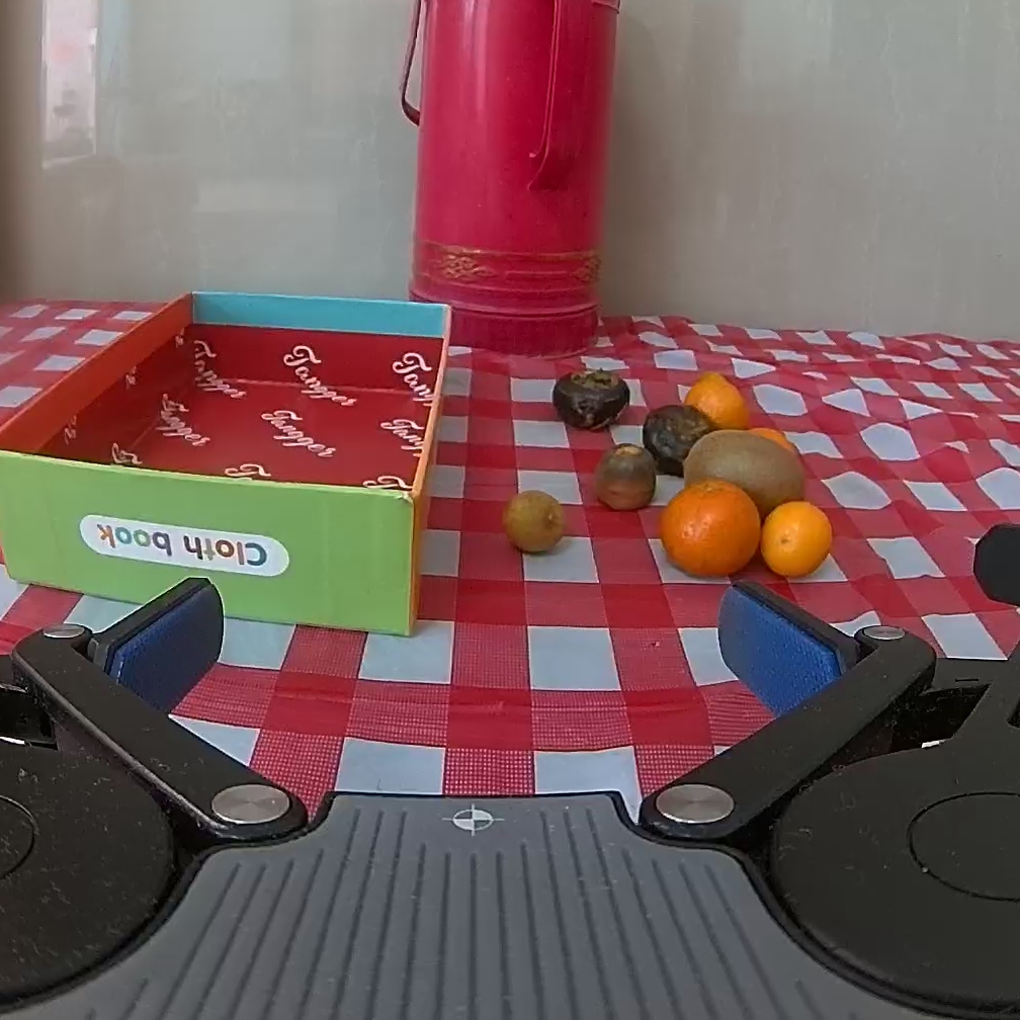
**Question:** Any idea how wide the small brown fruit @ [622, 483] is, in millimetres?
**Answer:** 29

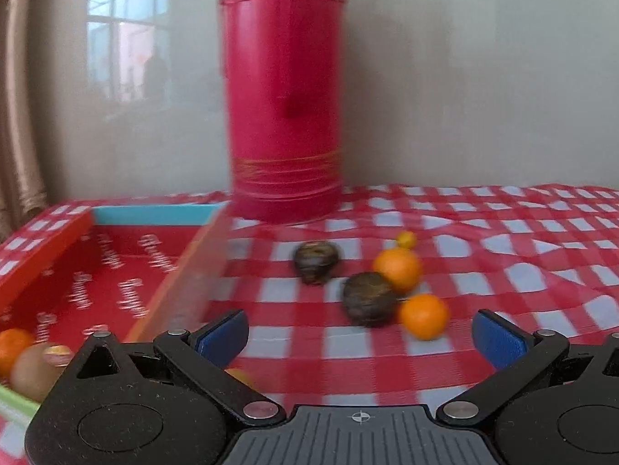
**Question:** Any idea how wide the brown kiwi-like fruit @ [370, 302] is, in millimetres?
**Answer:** 39

